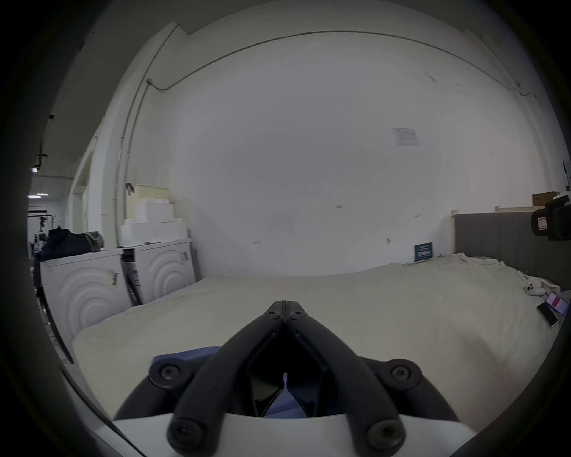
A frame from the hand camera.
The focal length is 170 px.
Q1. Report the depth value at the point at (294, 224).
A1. 1.23 meters

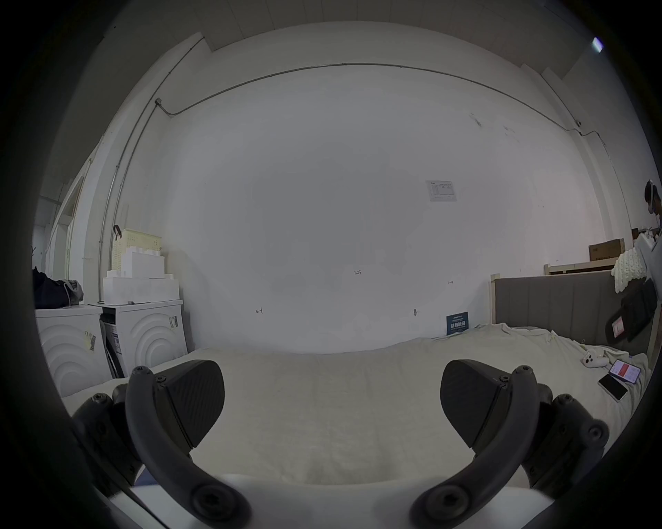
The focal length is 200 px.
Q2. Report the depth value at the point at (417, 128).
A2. 1.24 meters

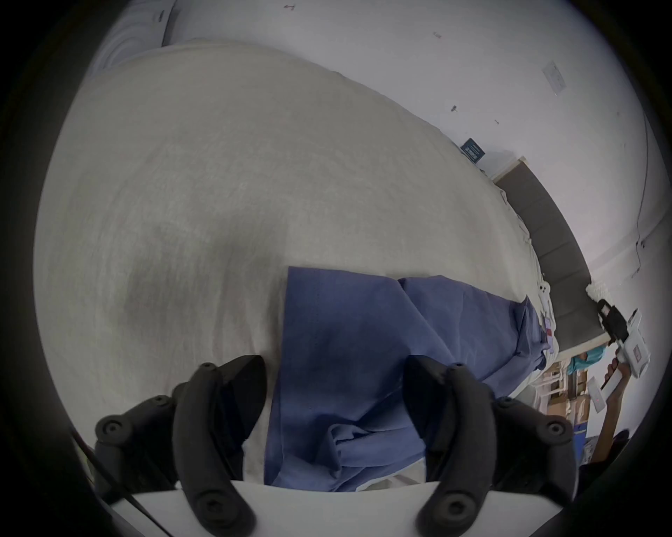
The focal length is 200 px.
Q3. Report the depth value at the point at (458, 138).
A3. 0.88 meters

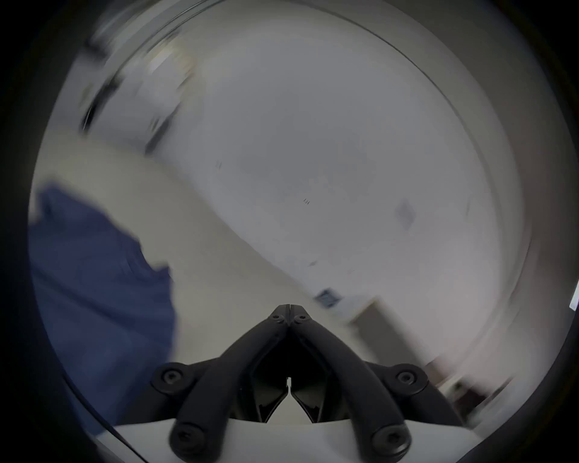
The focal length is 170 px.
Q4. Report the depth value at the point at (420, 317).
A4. 1.46 meters

